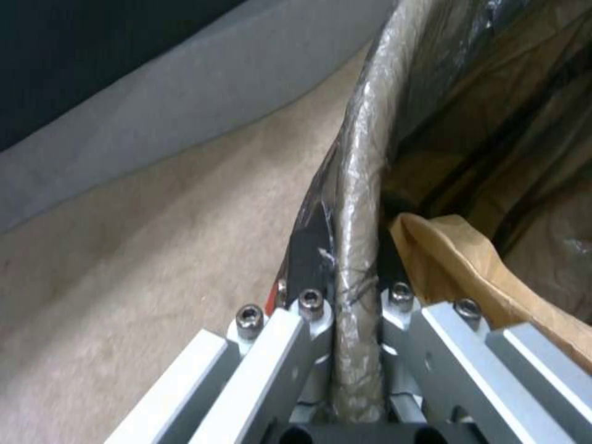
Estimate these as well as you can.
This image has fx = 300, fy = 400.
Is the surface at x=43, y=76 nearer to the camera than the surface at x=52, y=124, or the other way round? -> Comparing the surface at x=52, y=124 and the surface at x=43, y=76, the smaller distance from the camera belongs to the surface at x=43, y=76.
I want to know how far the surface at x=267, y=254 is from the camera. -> From the lens, the surface at x=267, y=254 is about 50cm away.
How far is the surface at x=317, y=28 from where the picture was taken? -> From where the picture was taken, the surface at x=317, y=28 is about 56cm away.
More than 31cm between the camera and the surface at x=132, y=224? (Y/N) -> Y
